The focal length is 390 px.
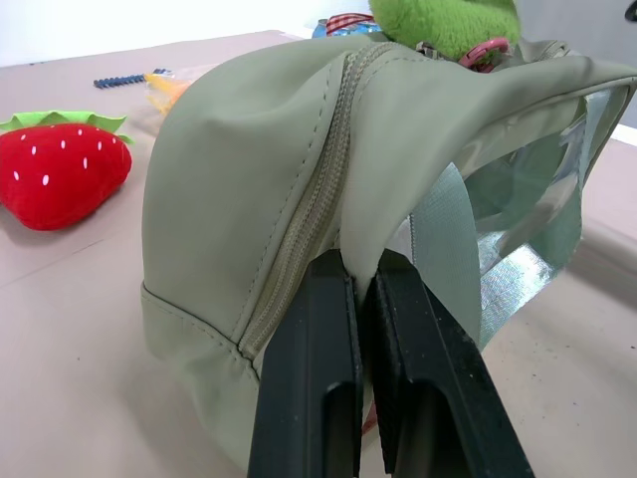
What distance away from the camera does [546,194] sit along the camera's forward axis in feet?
0.59

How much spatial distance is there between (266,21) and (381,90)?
81.3 cm

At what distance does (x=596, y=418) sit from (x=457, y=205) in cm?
16.8

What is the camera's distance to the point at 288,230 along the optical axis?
0.10m

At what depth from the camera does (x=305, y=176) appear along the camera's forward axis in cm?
9.9

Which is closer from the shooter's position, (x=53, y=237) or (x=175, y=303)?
(x=175, y=303)

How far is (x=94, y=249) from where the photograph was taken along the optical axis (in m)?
0.26

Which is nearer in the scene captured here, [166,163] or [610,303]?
[166,163]

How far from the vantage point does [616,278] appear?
11.15 inches

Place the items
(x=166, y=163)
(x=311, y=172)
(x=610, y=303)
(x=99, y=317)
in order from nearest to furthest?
(x=311, y=172), (x=166, y=163), (x=99, y=317), (x=610, y=303)

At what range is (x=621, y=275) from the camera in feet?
0.94

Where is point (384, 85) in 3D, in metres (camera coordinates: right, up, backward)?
(0.016, 0.038, -0.096)

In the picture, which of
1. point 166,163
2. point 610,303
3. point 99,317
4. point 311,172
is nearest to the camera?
point 311,172

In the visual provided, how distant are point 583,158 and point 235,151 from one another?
5.89 inches

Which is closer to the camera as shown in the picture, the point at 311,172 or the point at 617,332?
the point at 311,172

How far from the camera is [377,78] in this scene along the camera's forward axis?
98 millimetres

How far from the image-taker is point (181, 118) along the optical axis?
12.1cm

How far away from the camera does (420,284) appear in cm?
7.3

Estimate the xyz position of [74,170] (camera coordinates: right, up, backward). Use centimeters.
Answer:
(-16.3, 4.6, -26.0)

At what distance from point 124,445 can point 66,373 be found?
0.05 meters

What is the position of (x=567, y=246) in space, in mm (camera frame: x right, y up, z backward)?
(129, -4, -199)

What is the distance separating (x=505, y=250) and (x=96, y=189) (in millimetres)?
262
